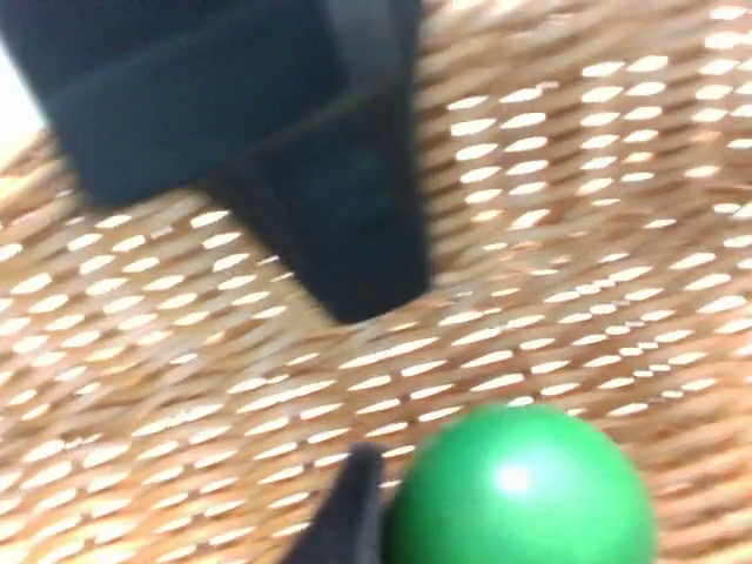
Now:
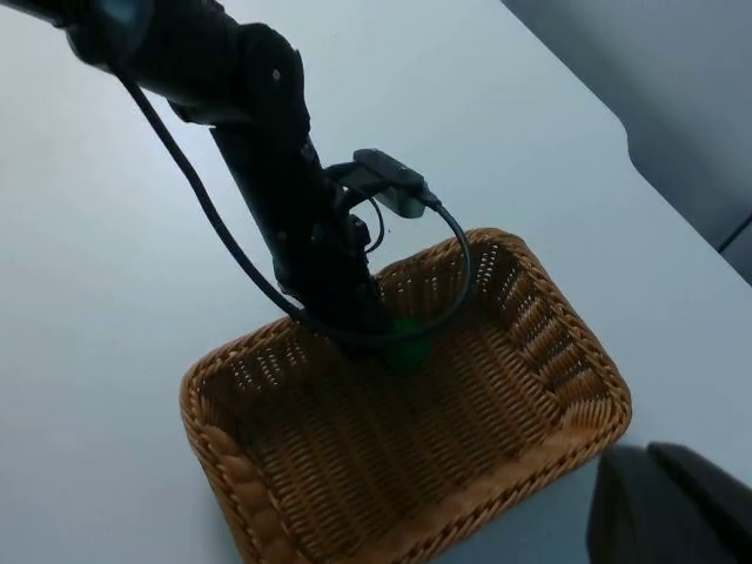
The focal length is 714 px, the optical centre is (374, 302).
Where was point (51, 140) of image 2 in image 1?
out of view
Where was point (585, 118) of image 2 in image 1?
out of view
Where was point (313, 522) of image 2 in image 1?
out of view
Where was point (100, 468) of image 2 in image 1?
out of view
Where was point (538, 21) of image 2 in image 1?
out of view
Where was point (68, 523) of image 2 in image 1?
out of view
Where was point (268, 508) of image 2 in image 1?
out of view
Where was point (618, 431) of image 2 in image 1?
out of view
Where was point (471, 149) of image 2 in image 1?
out of view
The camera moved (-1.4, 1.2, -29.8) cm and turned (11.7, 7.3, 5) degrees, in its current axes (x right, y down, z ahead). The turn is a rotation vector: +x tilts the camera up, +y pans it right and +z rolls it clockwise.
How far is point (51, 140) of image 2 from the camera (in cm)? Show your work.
In image 1: out of view, so can't triangulate
Estimated depth: about 66.5 cm
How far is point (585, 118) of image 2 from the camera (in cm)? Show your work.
In image 1: out of view, so can't triangulate
Estimated depth: about 72.4 cm
